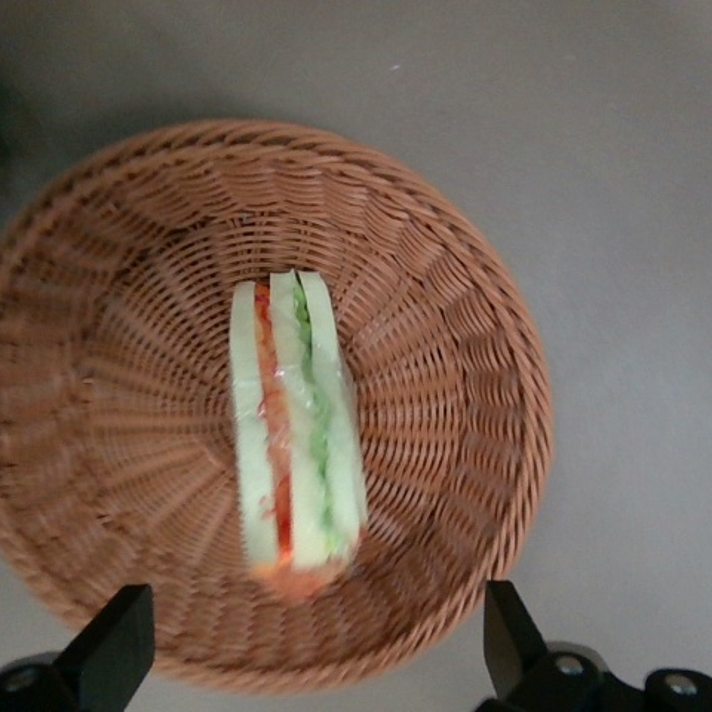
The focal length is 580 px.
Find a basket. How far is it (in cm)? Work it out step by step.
Position in the image: (85, 371)
Endpoints: (46, 190), (455, 624)
Span in pixels = √((455 - 46)² + (624 - 190)²) = 596 px
Actual span ≈ 28.5 cm
Depth = focal length · actual span / span in pixels = 580 · 28.5 / 596 = 27.7 cm
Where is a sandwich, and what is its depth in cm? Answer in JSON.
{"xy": [291, 438], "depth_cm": 22.2}
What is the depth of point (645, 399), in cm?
33.1
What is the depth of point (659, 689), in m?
0.10
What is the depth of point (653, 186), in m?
0.31
